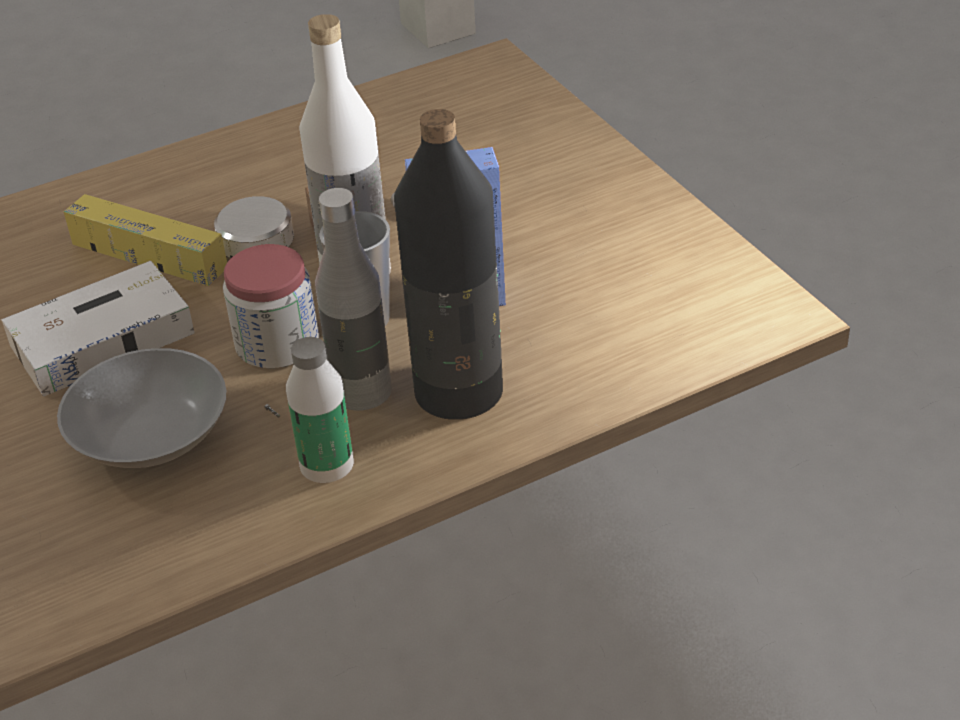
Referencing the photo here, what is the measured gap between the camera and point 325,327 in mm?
1421

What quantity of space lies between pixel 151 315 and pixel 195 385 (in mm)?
107

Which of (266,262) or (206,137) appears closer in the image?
(266,262)

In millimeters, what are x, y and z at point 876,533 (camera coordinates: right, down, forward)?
(635, 278, 2422)

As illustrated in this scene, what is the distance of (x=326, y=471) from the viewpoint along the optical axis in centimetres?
139.3

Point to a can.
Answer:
[254, 224]

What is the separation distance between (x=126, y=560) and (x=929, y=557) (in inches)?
57.54

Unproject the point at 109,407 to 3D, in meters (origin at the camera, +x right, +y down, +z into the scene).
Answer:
(-0.363, 0.047, 1.480)

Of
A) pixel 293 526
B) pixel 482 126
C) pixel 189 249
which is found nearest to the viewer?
pixel 293 526

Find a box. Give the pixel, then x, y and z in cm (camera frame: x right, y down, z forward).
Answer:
[97,326], at (-38.8, -3.4, 153.4)

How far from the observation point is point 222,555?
52.76 inches

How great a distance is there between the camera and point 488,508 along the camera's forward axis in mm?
2506

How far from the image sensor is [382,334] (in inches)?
56.59

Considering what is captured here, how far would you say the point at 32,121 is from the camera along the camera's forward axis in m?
3.51

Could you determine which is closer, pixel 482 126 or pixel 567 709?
pixel 482 126

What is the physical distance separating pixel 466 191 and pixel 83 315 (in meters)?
0.47

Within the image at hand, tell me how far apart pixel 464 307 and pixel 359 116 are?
25.6cm

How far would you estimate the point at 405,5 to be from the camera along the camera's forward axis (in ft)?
12.15

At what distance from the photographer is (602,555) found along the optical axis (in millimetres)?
2415
